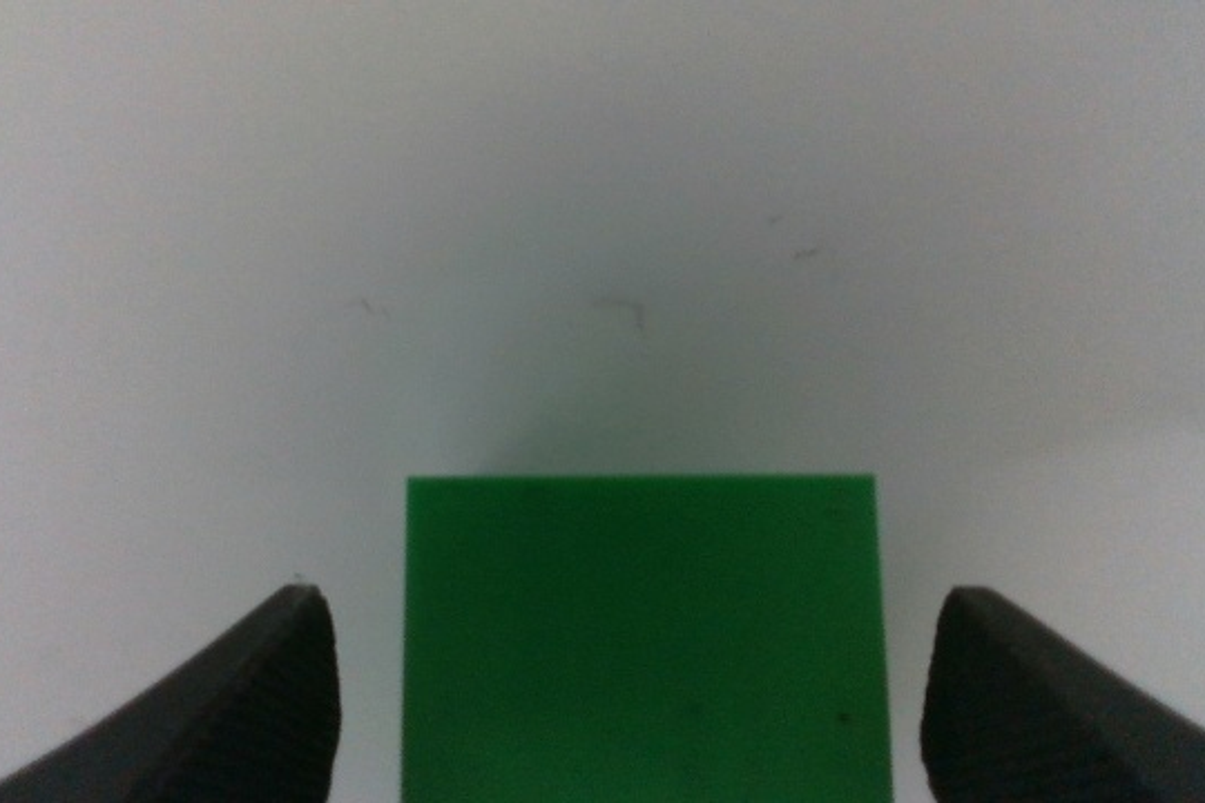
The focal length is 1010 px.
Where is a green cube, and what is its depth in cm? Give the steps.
Pixel: (648, 621)
Edges: (407, 640), (882, 640)
Size in pixels = 882 - 407 = 475 px
Actual size: about 5.5 cm
Depth = focal length * actual size / size in pixels = 1010 * 5.5 / 475 = 11.7 cm
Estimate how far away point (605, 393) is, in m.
0.168
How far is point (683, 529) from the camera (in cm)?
11.8
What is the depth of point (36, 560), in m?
0.166
